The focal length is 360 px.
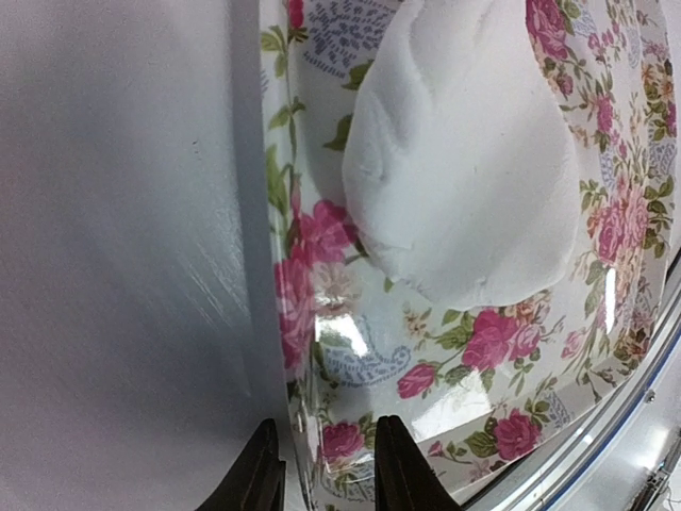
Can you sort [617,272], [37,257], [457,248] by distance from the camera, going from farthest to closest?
[617,272]
[457,248]
[37,257]

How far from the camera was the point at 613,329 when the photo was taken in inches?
6.17

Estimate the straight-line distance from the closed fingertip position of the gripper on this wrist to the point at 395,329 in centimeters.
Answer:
3.4

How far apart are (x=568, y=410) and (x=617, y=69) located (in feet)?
0.535

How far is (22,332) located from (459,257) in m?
0.111

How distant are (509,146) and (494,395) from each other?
9.5 centimetres

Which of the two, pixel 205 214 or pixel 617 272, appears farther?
pixel 617 272

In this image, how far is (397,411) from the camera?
108 millimetres

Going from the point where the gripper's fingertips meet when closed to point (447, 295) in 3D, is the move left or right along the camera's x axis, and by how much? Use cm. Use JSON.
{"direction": "right", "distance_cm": 3.0}

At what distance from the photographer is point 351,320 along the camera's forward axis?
93 mm

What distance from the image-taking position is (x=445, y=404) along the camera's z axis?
4.53 inches

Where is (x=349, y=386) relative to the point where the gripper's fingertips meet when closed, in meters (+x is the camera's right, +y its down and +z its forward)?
(0.005, -0.013, 0.005)

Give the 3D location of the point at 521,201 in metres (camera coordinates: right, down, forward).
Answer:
(0.052, -0.013, 0.089)

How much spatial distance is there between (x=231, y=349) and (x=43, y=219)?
54 mm

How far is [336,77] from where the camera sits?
7.7 cm

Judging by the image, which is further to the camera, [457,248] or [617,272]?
[617,272]

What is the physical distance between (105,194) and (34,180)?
0.72 inches

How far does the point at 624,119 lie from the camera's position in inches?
4.83

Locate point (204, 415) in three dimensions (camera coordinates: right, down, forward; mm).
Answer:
(-33, 43, 84)

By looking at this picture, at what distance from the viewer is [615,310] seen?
153mm

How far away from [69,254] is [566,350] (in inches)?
7.33

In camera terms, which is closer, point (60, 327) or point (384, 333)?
point (60, 327)

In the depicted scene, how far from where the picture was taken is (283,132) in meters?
0.073

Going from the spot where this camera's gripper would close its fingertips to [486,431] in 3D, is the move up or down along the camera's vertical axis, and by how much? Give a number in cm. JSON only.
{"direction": "down", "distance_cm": 2.3}

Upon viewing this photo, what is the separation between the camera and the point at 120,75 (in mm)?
62

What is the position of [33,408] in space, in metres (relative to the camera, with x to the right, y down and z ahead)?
(-0.079, 0.042, 0.067)

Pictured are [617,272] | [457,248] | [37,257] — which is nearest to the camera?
[37,257]
